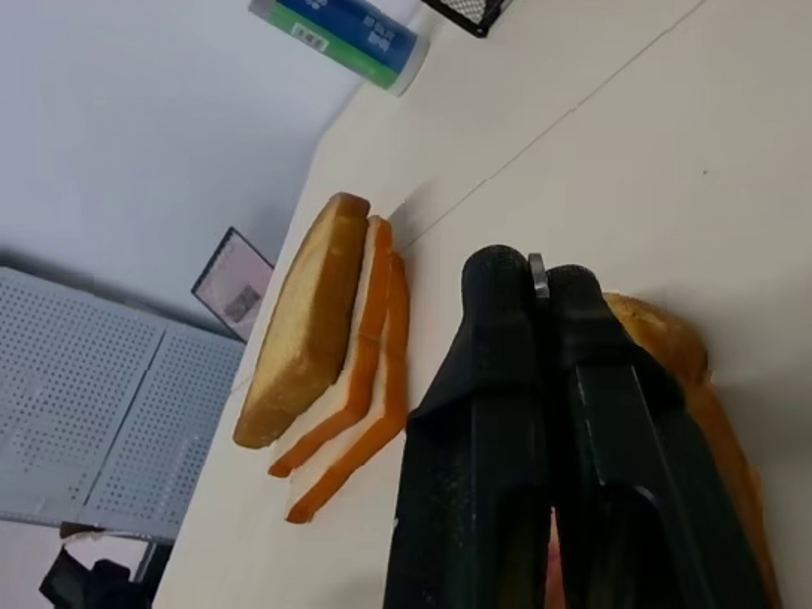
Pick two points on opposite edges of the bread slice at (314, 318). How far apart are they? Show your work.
True size ≈ 14.8 cm
Edges: (274, 439), (355, 195)
Size in pixels = √((355 − 274)² + (439 − 195)²) = 257 px
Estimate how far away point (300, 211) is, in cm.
77.5
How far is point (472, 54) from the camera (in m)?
0.406
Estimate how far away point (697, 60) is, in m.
0.190
